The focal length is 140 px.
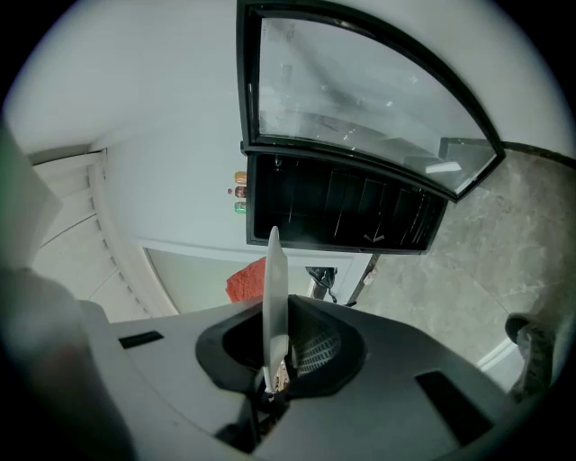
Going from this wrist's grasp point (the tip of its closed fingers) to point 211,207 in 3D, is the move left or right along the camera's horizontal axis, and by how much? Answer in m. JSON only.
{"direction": "left", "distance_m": 0.578}

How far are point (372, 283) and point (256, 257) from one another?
3.778 ft

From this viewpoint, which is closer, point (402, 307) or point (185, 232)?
point (402, 307)

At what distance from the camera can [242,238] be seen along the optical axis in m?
1.06

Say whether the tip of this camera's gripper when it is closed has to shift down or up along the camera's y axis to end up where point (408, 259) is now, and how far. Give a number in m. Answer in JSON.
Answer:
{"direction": "down", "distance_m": 0.175}

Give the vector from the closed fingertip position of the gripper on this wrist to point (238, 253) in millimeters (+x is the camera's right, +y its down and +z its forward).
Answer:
(-426, 156, 1017)

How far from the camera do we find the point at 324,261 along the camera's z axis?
1.16 meters

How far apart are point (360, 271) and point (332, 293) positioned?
38.4 cm

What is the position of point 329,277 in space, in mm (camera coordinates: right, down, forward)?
(402, 470, 1244)

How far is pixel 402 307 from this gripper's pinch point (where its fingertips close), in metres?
1.18

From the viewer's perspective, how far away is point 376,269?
45.37 inches

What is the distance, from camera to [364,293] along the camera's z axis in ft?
4.15

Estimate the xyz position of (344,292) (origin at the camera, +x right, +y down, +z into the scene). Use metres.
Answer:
(0.605, 0.682, 1.334)

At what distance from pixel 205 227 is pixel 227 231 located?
19.3cm

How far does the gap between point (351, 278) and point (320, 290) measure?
35.1 centimetres

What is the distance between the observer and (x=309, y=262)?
1.16 m

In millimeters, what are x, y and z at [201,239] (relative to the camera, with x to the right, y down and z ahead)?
(-754, 85, 1059)

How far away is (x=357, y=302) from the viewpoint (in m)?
1.34

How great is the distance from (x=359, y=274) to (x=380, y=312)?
1.357 ft

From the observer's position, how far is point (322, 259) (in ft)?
3.77

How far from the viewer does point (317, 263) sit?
1165 mm

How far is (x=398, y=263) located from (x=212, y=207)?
1518 millimetres

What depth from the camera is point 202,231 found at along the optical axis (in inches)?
40.57
